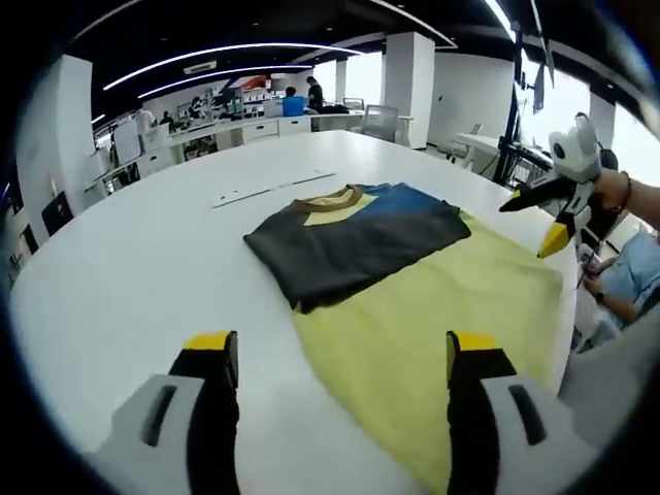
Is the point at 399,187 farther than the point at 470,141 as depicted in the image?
No

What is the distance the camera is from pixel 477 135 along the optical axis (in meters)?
2.21

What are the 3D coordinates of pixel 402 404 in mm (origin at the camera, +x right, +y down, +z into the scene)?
(50, 125, 133)

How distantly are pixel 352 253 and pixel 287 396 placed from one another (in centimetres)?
17.7

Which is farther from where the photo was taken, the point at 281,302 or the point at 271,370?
the point at 281,302

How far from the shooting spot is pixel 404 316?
20.0 centimetres

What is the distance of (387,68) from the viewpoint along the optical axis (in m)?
3.28

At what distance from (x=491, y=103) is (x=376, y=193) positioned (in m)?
4.56

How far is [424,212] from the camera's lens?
34.3 centimetres

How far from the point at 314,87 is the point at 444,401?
16.391 feet

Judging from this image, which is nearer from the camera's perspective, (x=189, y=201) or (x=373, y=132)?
(x=189, y=201)

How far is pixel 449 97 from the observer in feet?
11.18

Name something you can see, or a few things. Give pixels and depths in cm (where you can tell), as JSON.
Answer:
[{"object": "folded garment", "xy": [351, 239], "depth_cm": 28.7}, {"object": "white table", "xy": [124, 278]}, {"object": "yellow template", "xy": [444, 330]}]

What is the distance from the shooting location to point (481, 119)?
10.202 ft

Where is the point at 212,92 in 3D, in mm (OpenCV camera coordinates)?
(-3342, -4030, 3956)

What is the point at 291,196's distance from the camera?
0.41m

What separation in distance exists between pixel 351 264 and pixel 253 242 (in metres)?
0.14

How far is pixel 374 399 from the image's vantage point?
13.8cm
